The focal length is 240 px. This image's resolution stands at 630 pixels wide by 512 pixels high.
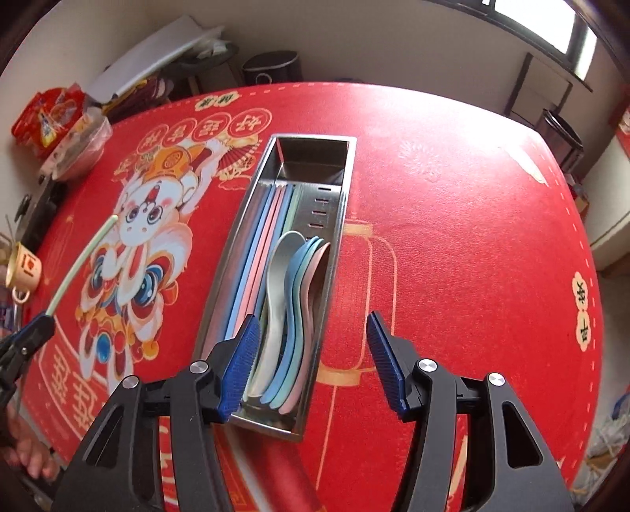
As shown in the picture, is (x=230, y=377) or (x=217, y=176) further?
(x=217, y=176)

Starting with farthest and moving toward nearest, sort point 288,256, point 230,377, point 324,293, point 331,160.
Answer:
point 331,160 → point 288,256 → point 324,293 → point 230,377

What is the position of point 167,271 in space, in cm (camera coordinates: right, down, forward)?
(-16.1, 1.1, 24.1)

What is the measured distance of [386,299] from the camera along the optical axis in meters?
0.209

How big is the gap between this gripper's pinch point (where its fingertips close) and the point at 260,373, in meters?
0.083

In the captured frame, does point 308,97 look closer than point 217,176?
No

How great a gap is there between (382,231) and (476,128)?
294mm

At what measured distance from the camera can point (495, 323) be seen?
0.611 ft

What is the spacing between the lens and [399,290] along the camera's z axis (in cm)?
21.1

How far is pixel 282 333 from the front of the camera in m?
0.185

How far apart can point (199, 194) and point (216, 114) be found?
0.198m

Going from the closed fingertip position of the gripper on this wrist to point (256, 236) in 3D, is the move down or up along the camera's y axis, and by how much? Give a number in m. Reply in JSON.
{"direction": "up", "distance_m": 0.061}

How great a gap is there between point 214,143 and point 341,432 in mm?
395

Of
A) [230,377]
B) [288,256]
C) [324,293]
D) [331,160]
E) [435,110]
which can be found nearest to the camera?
[230,377]

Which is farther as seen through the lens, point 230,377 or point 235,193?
point 235,193

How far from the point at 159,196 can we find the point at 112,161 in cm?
25.4

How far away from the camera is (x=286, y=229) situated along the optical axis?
0.805 feet

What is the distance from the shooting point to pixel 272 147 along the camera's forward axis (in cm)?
24.3

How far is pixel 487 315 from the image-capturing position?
0.191m

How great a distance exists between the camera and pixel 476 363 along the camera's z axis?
6.89 inches

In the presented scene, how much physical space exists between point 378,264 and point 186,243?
0.681 feet

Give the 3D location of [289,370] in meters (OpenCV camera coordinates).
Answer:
(-0.016, 0.082, 0.171)

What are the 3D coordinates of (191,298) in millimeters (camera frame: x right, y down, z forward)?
(-121, 37, 226)

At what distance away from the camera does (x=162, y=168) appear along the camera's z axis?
0.313 meters

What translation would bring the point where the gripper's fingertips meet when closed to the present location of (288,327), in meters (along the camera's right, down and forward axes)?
(-0.018, 0.014, 0.056)

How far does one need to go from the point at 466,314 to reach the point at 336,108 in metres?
0.336

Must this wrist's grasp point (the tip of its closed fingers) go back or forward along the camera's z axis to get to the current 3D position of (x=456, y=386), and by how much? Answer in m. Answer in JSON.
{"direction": "back", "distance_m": 0.067}
